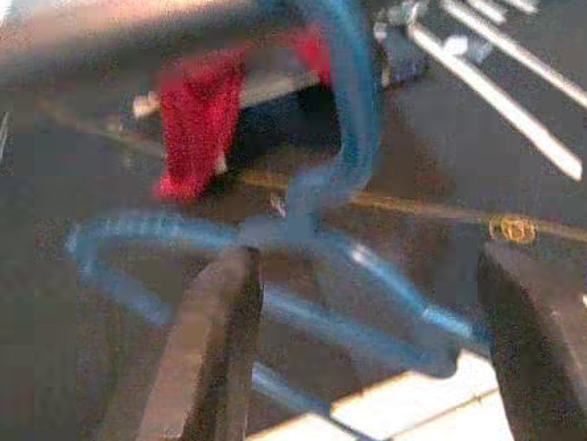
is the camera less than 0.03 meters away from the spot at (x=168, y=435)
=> no
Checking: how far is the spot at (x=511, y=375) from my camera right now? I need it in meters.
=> 0.083 meters
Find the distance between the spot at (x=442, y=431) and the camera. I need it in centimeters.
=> 91.7 centimeters
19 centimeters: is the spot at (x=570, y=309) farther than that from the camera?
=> no
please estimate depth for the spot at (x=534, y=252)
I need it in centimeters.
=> 108.8 centimeters
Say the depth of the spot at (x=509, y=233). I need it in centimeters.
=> 113.8 centimeters
